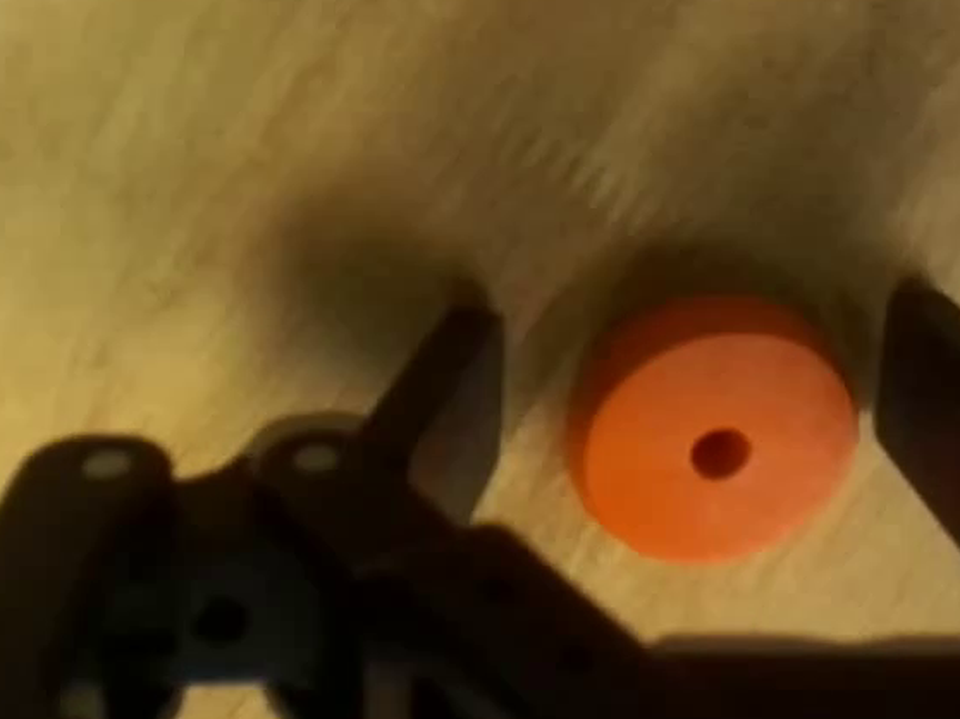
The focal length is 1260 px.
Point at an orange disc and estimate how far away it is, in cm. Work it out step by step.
Pixel: (716, 411)
Endpoints: (580, 491), (832, 365)
Size in pixels = √((832 - 580)² + (491 - 365)²) = 282 px
Real size ≈ 3.5 cm
Distance from the camera = focal length · real size / size in pixels = 1260 · 3.5 / 282 = 15.6 cm
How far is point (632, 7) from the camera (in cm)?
14.5
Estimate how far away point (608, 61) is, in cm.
14.7
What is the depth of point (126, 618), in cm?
9.6
